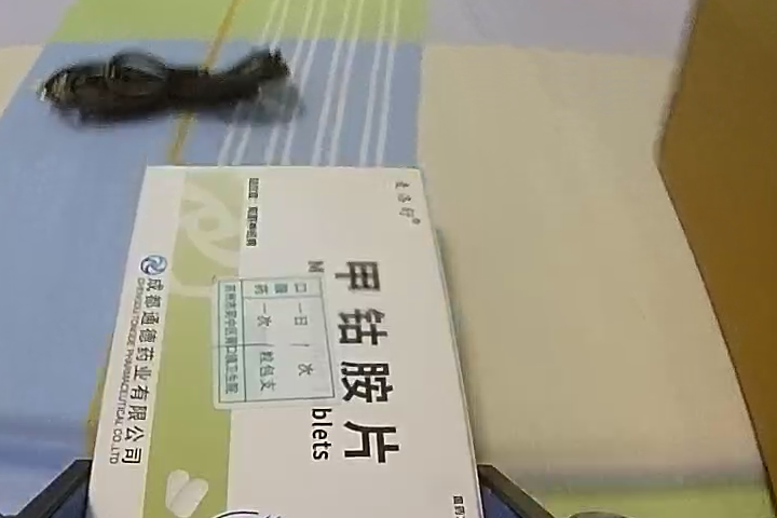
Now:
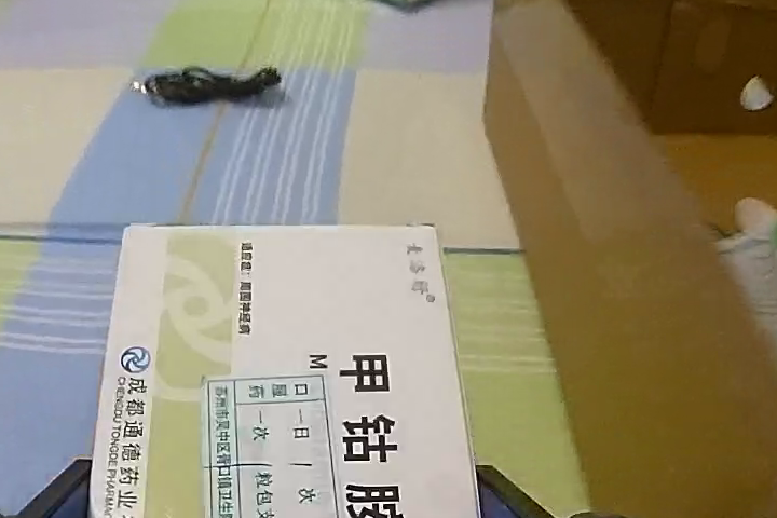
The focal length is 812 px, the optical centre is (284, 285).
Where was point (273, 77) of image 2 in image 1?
[273, 65]
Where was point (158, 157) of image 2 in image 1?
[59, 244]
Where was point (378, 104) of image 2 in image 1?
[466, 114]
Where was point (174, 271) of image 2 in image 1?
moved
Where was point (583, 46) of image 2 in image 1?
out of view
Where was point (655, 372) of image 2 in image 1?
out of view
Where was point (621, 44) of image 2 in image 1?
out of view
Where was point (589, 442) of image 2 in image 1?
out of view
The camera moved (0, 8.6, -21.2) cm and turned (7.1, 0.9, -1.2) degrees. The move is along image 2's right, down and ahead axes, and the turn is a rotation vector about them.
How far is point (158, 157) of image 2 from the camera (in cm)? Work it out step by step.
Same point in image 1: (59, 244)
Lens distortion: small
Corrected for the turn = (59, 244) rotated by (-7.1, -0.9, 1.2) degrees = (45, 340)
Parallax in y = 340 - 157 = 183 px
Pixels from centre = 340 - 285 = 55 px
Depth = (focal length · move down - pixels from centre · move ahead) / parallax = (812 · 8.6 - 55 · (-21.2)) / 183 = (6983.2 - (-1166)) / 183 = 8149.2 / 183 = 44.5 cm
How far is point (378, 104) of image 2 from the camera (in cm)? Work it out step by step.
Same point in image 1: (466, 114)
Lens distortion: small
Corrected for the turn = (466, 114) rotated by (-7.1, -0.9, 1.2) degrees = (452, 221)
Parallax in y = 221 - 104 = 117 px
Pixels from centre = 221 - 285 = -64 px
Depth = (focal length · move down - pixels from centre · move ahead) / parallax = (812 · 8.6 - (-64) · (-21.2)) / 117 = (6983.2 - 1356.8) / 117 = 5626.4 / 117 = 48.1 cm
